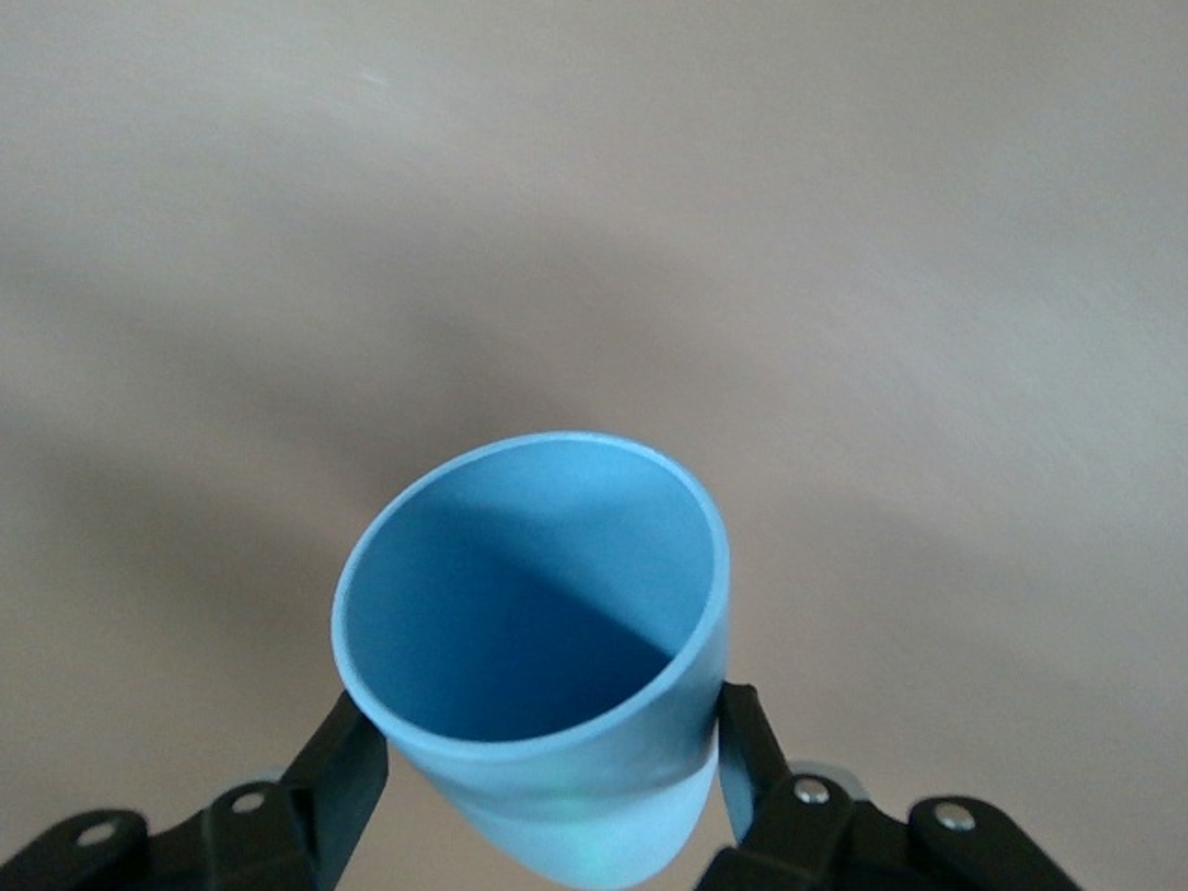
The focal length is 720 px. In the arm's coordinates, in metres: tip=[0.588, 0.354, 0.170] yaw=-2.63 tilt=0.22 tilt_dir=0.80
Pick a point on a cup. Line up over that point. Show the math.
Cup: at (541, 639)
Spot straight below the gripper: (551, 709)
Gap right in the image ≈ -0.009 m
Gap up in the image ≈ 0.006 m
Image right, in the arm's axes = (cos(yaw), sin(yaw)) = (cos(-2.63), sin(-2.63)) = (-0.872, -0.490)
Image up, in the arm's axes = (-sin(yaw), cos(yaw)) = (0.490, -0.872)
Move = gap right * image right + gap up * image up = -0.009 * (-0.872, -0.490) + 0.006 * (0.490, -0.872) = (0.011, -0.001) m
New position = tip + move = (0.588, 0.354) + (0.011, -0.001) = (0.599, 0.353) m
Length of the move = sqrt(0.011^2 + (-0.001)^2) = 0.011 m
Lined up before the move (within 0.02 m)? 0.011 < 0.02, so yes
